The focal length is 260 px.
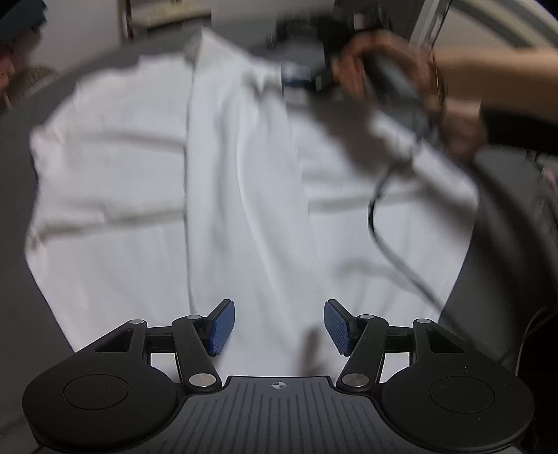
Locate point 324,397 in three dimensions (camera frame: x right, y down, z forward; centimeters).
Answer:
(1.1, 3.7, 5.4)

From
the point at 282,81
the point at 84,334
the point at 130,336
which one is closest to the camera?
the point at 130,336

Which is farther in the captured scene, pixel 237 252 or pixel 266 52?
pixel 266 52

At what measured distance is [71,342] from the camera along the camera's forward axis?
0.157 metres

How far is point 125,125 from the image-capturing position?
28.3cm

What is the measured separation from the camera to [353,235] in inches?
9.60

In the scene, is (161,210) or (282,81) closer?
(161,210)

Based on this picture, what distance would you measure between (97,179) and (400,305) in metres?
0.330

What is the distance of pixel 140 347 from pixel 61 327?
0.170m

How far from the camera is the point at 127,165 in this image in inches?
9.89

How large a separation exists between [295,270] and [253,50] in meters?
0.433

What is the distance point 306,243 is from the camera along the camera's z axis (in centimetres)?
23.2

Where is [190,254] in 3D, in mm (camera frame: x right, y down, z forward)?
(-72, 12, 215)

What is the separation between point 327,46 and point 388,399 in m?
0.362

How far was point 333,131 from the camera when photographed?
309 mm

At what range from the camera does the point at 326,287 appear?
214mm

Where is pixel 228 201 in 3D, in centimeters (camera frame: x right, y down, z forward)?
(-4.4, -3.5, 23.8)

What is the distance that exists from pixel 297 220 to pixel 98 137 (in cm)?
27.8

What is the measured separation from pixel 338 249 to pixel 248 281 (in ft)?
0.280

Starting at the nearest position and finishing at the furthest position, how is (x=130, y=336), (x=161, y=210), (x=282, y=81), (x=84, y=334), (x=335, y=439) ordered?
(x=335, y=439)
(x=130, y=336)
(x=84, y=334)
(x=161, y=210)
(x=282, y=81)

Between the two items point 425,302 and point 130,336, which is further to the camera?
point 425,302

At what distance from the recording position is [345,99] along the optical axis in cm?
35.6

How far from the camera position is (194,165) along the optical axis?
0.829 feet
